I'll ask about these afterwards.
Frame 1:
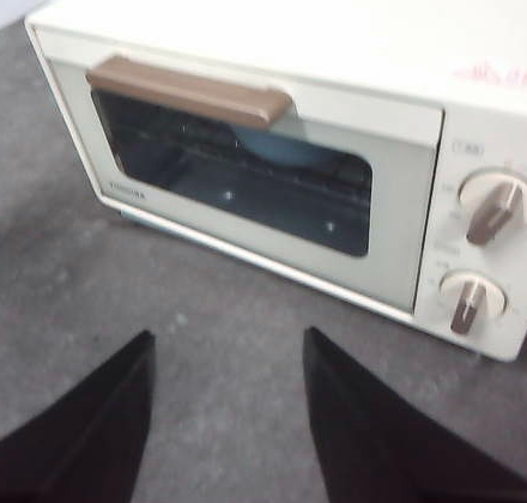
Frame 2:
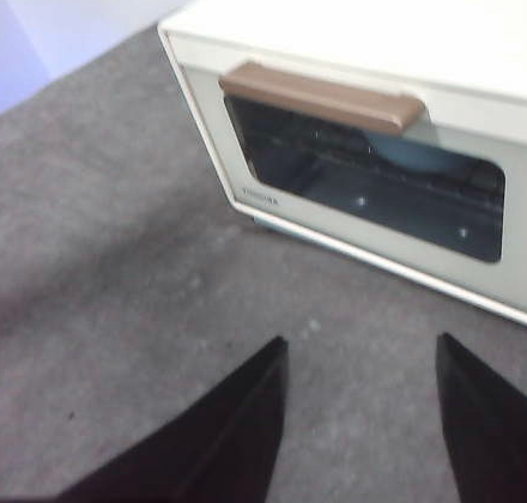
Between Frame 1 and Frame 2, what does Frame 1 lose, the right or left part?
left

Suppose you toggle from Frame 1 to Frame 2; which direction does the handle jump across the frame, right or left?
right

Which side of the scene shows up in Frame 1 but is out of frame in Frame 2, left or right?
right

